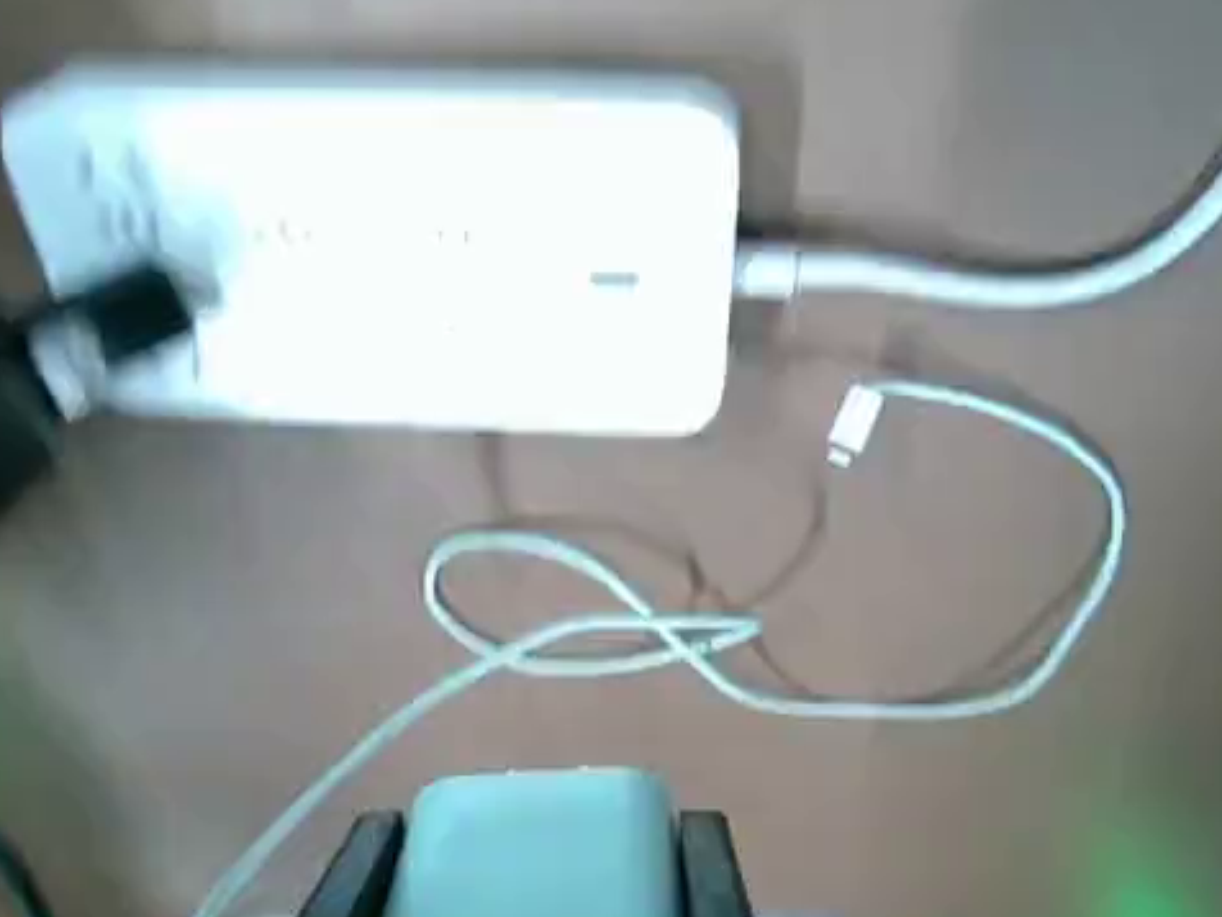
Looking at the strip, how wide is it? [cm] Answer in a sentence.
From the image, the width of the strip is estimated at 9.4 centimetres.
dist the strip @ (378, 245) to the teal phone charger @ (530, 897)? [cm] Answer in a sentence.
From the strip to the teal phone charger it is 17.6 centimetres.
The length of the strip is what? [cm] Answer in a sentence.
A ruler laid along the strip would read about 18.3 centimetres.
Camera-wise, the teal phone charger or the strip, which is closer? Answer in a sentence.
Of the teal phone charger and the strip, the camera is closer to the teal phone charger.
